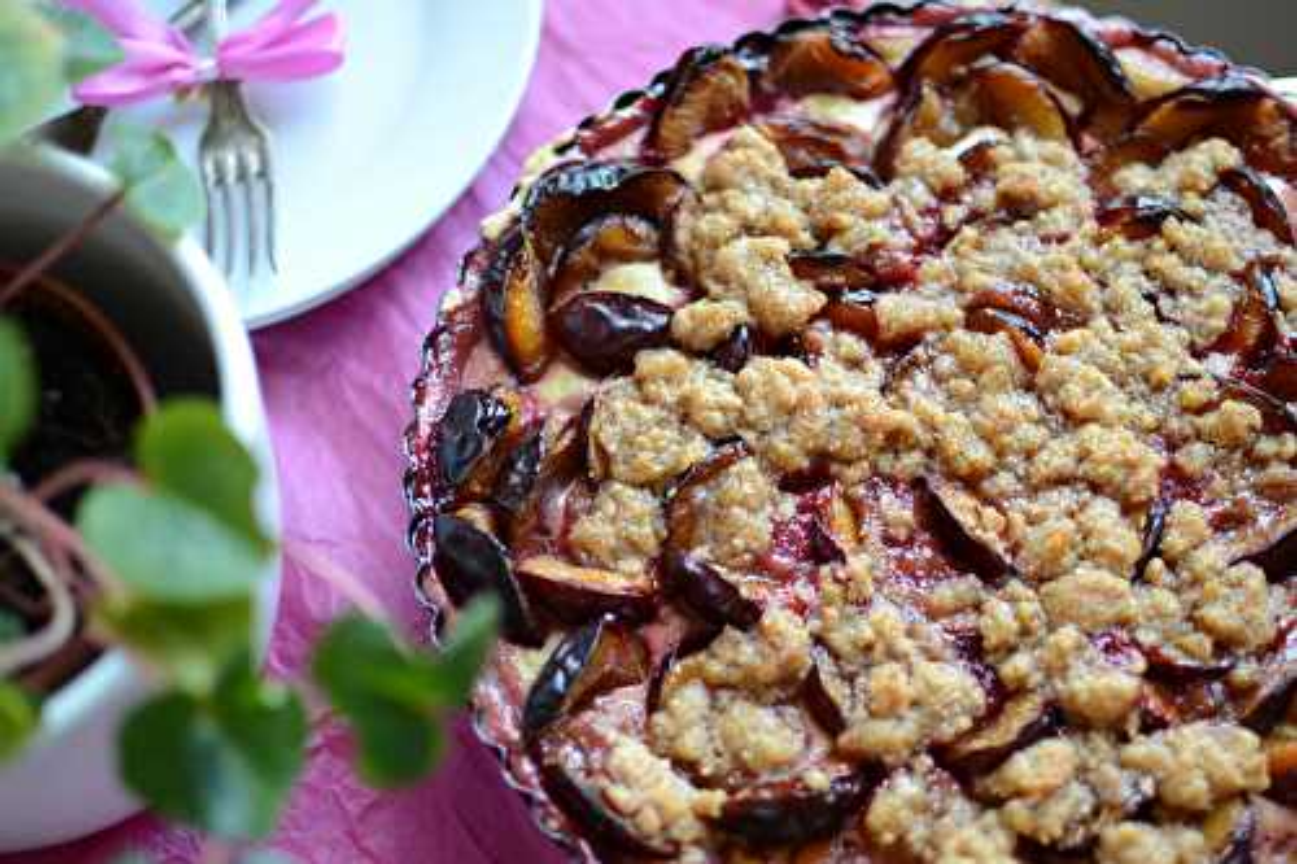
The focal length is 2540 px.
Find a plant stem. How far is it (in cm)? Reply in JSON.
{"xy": [110, 341], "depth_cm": 57.3}
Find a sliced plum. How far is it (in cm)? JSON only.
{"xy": [795, 808], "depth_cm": 62.5}
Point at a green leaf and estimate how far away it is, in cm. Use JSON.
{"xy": [167, 546], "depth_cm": 46.5}
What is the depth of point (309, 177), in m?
0.795
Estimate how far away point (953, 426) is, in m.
0.688
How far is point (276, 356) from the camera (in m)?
0.787
